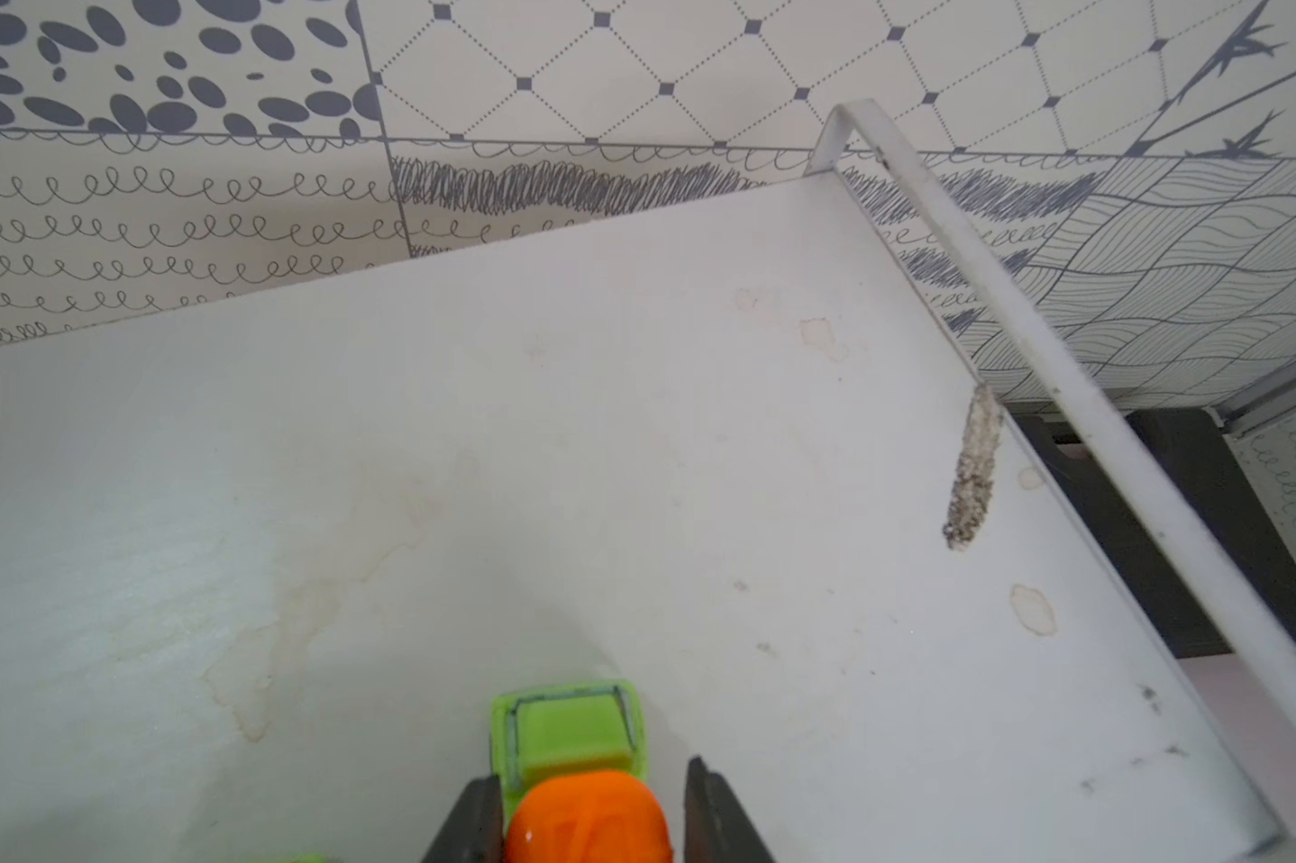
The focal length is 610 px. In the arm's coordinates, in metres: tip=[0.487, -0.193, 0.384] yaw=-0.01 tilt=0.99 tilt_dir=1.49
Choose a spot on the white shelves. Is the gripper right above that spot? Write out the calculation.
White shelves: pixel (587, 467)
Going straight down, the gripper lands at: (595, 812)
Offset right in the image ~ 0.001 m
Offset up in the image ~ 0.073 m
Image right, in the arm's axes = (cos(yaw), sin(yaw)) = (cos(-0.01), sin(-0.01)) = (1.000, -0.010)
Image up, in the arm's axes = (-sin(yaw), cos(yaw)) = (0.010, 1.000)
Move = offset right * image right + offset up * image up = 0.001 * (1.000, -0.010) + 0.073 * (0.010, 1.000) = (0.002, 0.073) m
Goal = tip + move = (0.487, -0.193) + (0.002, 0.073) = (0.489, -0.120) m
Distance to move = sqrt(0.002**2 + 0.073**2) = 0.073 m
Lined up (within 0.02 m)? 0.073 >= 0.02, so no
